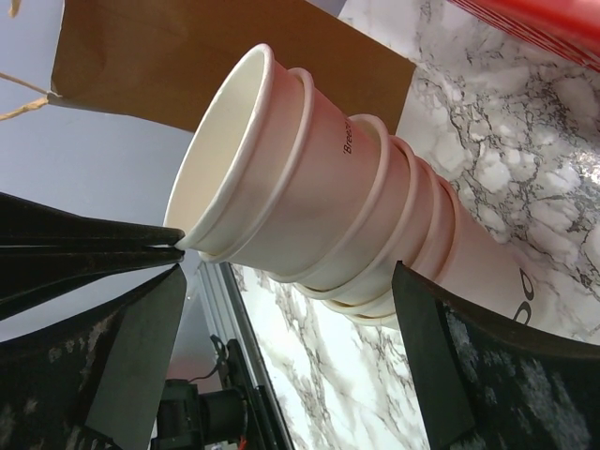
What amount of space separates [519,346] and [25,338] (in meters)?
0.103

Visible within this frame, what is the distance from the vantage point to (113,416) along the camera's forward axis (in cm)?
9.3

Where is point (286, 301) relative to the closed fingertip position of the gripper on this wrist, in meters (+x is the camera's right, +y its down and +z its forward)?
(-0.014, 0.074, 0.317)

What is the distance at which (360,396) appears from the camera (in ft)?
1.148

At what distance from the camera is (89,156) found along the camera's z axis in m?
0.481

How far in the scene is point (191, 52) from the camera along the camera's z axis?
23.1 cm

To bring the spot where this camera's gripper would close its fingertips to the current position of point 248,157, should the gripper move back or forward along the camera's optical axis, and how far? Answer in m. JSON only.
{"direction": "back", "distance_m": 0.036}

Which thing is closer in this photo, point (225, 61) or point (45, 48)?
point (225, 61)

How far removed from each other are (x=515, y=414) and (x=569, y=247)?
0.676ft

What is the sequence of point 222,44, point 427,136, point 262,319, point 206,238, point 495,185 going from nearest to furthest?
point 206,238, point 222,44, point 495,185, point 427,136, point 262,319

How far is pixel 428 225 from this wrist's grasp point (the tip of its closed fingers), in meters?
0.063

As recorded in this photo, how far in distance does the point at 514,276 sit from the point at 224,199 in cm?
17.4

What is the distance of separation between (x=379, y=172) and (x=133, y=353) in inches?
4.08

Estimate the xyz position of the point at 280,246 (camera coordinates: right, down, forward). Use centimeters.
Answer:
(-0.8, 0.7, 13.6)

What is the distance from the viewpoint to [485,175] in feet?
0.902

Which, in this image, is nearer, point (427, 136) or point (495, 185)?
point (495, 185)

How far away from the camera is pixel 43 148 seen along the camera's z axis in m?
0.454

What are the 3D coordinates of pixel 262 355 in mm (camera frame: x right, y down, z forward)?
(-56, 177, 506)

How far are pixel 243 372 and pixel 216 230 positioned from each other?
449 millimetres

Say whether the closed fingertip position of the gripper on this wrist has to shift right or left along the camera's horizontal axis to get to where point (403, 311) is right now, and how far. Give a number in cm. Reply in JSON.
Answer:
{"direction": "right", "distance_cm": 4.3}

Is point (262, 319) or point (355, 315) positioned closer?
point (355, 315)

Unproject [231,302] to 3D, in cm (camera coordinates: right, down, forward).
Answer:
(-11.4, 12.0, 58.9)

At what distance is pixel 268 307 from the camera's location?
500 millimetres

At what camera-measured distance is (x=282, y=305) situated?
1.551ft

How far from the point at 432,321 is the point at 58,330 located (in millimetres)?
97

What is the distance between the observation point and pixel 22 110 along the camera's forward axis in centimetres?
26.9

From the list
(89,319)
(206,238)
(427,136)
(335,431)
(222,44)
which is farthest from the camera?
(335,431)
